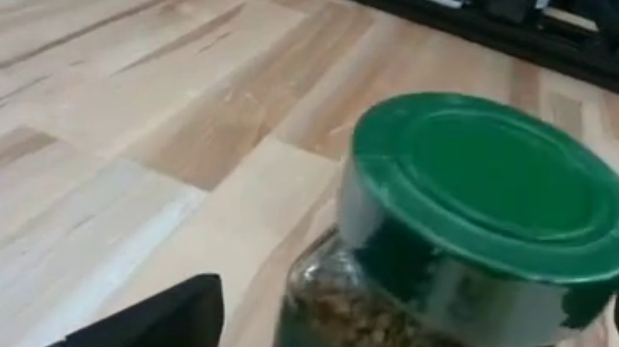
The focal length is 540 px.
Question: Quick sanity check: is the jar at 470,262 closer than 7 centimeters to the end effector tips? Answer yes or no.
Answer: Yes

